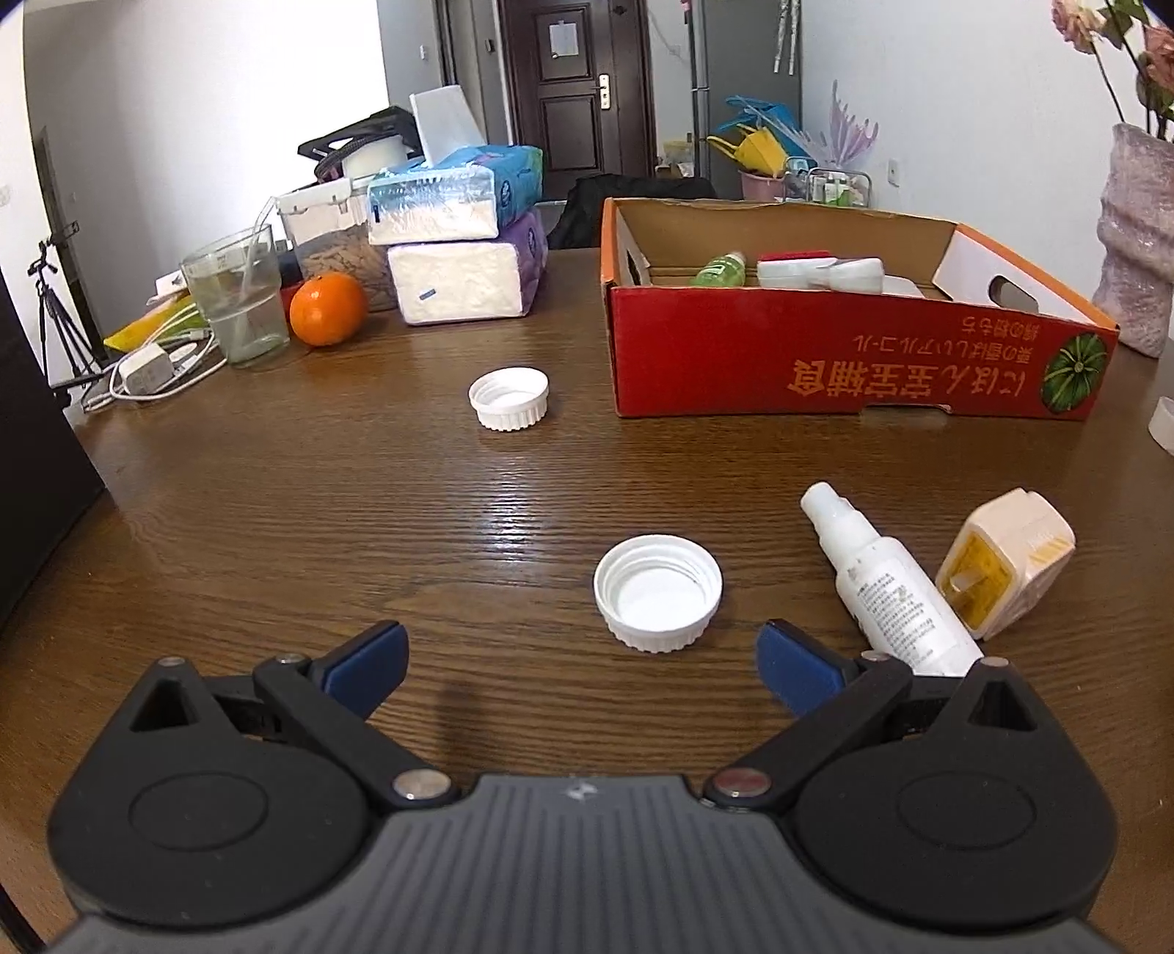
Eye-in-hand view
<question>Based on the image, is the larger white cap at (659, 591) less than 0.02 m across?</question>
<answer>No</answer>
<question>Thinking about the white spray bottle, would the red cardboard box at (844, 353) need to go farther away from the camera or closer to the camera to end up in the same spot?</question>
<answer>closer</answer>
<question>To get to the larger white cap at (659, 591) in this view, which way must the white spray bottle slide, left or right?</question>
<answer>left</answer>
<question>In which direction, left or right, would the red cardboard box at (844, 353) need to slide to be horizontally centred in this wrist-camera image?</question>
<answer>left</answer>
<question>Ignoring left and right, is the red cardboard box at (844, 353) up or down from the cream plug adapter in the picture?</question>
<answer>up</answer>
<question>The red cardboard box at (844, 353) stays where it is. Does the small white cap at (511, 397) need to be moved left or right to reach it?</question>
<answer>right</answer>
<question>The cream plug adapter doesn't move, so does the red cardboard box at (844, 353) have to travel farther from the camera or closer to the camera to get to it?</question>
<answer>closer</answer>
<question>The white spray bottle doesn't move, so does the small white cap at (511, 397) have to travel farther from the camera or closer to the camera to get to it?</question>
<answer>closer</answer>
